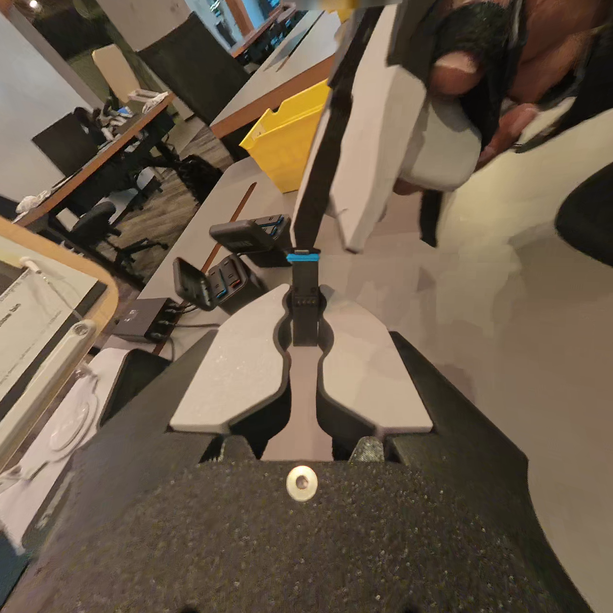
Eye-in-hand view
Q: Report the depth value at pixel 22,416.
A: 22.5 centimetres
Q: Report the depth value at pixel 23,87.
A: 323.3 centimetres
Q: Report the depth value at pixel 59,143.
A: 147.3 centimetres
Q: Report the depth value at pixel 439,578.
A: 3.9 centimetres
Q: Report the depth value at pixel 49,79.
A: 343.3 centimetres
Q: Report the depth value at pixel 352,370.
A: 7.9 centimetres
